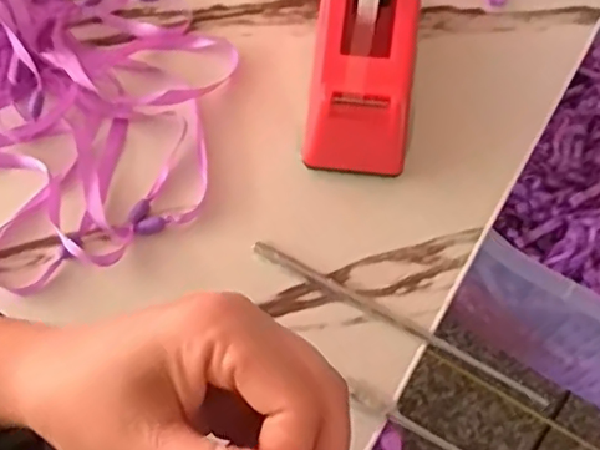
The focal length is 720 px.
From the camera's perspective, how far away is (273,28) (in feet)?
1.652

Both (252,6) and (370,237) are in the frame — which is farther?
(252,6)

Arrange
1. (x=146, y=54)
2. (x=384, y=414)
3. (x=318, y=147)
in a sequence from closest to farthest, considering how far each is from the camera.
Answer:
(x=384, y=414), (x=318, y=147), (x=146, y=54)

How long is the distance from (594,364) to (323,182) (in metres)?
0.388

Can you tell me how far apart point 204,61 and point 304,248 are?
0.493 ft

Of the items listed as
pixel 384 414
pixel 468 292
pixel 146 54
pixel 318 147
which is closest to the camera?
pixel 384 414

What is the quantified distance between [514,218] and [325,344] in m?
0.427

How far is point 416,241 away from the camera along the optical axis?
434mm

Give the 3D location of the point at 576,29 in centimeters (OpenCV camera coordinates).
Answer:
(18.5, -12.9, 50.5)

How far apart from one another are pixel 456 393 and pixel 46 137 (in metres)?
0.844

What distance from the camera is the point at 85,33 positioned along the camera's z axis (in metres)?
0.508

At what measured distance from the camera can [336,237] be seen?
432 millimetres

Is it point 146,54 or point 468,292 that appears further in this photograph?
point 468,292

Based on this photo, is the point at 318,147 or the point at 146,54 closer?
the point at 318,147

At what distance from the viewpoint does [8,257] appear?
0.424 metres

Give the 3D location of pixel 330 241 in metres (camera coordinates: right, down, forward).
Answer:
(0.018, 0.011, 0.430)

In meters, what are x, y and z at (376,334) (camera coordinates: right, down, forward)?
(0.043, 0.062, 0.404)

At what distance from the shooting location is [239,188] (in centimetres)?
44.3

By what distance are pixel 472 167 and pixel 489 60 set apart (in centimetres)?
8.3

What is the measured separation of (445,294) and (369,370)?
6.5cm

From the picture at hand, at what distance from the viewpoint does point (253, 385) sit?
0.211 metres

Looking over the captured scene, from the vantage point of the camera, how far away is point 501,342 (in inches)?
29.06

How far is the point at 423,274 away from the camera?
0.423 m
